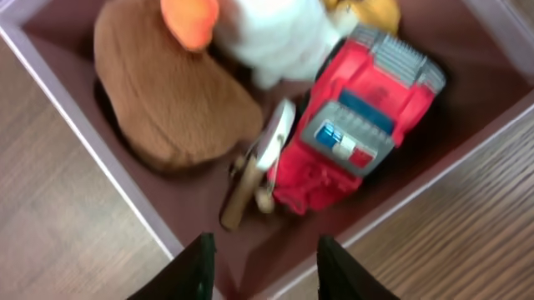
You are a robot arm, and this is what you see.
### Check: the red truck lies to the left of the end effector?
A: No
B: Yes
A

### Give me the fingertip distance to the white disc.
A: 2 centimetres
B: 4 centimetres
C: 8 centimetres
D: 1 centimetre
C

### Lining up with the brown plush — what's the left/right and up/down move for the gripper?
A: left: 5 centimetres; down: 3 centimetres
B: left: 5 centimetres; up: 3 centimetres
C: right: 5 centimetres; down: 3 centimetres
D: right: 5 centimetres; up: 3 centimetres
B

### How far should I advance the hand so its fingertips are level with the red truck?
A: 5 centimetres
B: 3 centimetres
A

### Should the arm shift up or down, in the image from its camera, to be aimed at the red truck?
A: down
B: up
B

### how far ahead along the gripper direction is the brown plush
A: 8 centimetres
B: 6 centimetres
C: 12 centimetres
B

